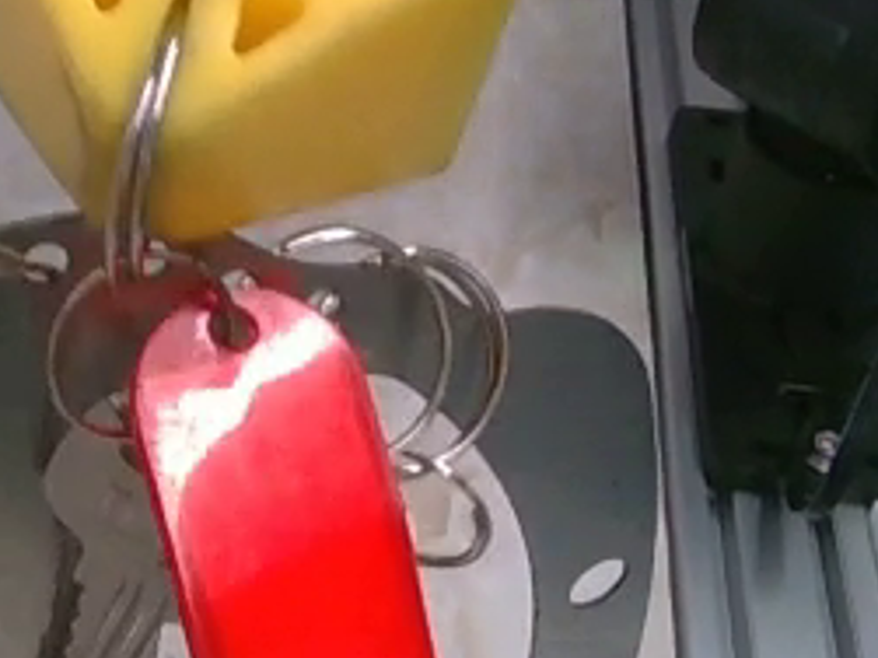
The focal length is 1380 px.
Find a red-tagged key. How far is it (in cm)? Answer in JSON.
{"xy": [253, 407], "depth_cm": 11.5}
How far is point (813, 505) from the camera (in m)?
0.416
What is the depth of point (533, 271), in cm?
49.6
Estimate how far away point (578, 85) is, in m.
0.586
